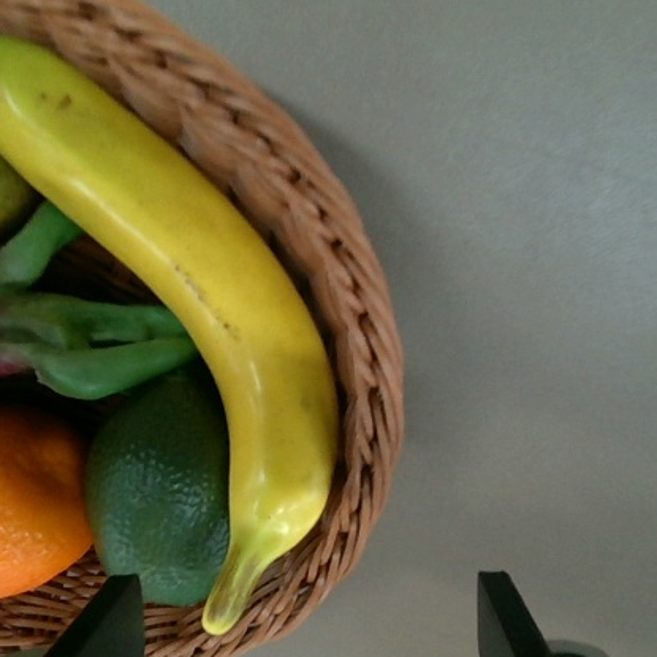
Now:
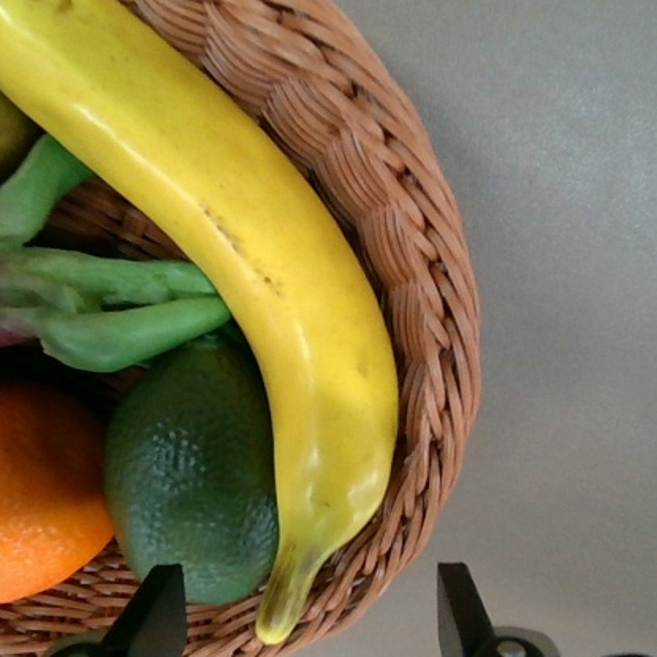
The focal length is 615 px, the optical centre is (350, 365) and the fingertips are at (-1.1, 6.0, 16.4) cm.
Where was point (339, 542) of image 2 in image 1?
[278, 551]
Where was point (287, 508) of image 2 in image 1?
[236, 521]
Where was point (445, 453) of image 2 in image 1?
[374, 477]
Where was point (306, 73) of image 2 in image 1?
[257, 163]
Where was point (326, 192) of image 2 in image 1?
[282, 251]
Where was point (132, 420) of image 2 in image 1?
[110, 441]
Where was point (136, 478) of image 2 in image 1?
[111, 491]
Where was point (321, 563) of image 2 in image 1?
[262, 569]
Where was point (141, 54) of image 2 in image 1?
[126, 140]
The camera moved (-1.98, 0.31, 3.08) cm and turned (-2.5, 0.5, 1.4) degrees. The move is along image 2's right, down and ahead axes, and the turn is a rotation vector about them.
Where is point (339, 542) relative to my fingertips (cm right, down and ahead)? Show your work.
In image 1: (278, 551)
Lens distortion: small
With the camera's turn undone = (278, 551) rotated by (2.5, -0.5, -1.4) degrees = (278, 524)
Disparity in x = 278 - 339 = -61 px
Pixels from centre = 278 - 350 = -72 px
Depth = (focal length × move right - pixels from centre × move ahead) / disparity = (615 × (-1.98) - (-72) × 3.08) / (-61) = (-1217.7 - (-221.76)) / (-61) = -995.94 / (-61) = 16.3 cm
Right of the camera = (x - centre x) × depth / focal length = (339 - 350) × 16.3 / 615 = -0.3 cm
Down from the camera = (y - centre y) × depth / focal length = (542 - 365) × 16.3 / 615 = 4.7 cm
From the fingertips = (right, down, depth) - fingertips = (-0.3, 4.7, 16.3) - (-1.1, 6.0, 16.4) = (0.8, -1.3, -0.1) cm
Between the fingers? maybe
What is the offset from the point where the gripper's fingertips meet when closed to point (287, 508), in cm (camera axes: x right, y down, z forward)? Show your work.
In image 1: (236, 521)
Lens distortion: small
With the camera's turn undone = (236, 521) rotated by (2.5, -0.5, -1.4) degrees = (235, 496)
Disparity in x = 235 - 287 = -52 px
Pixels from centre = 235 - 350 = -115 px
Depth = (focal length × move right - pixels from centre × move ahead) / disparity = (615 × (-1.98) - (-115) × 3.08) / (-52) = (-1217.7 - (-354.2)) / (-52) = -863.5 / (-52) = 16.6 cm
Right of the camera = (x - centre x) × depth / focal length = (287 - 350) × 16.6 / 615 = -1.7 cm
Down from the camera = (y - centre y) × depth / focal length = (508 - 365) × 16.6 / 615 = 3.9 cm
From the fingertips = (right, down, depth) - fingertips = (-1.7, 3.9, 16.6) - (-1.1, 6.0, 16.4) = (-0.6, -2.1, 0.2) cm
Between the fingers? no
